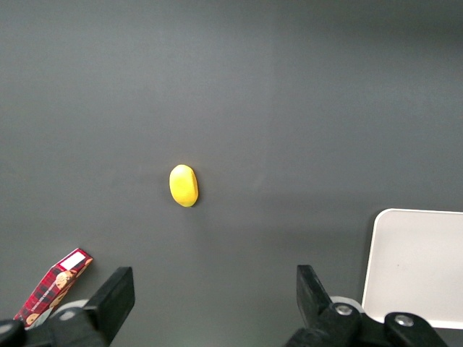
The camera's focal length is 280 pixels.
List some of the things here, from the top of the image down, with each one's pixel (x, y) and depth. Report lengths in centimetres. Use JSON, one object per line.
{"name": "yellow oval object", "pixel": [182, 178], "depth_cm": 53.7}
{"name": "white tray", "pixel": [415, 264], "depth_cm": 59.7}
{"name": "red cookie box", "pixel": [61, 276], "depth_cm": 53.3}

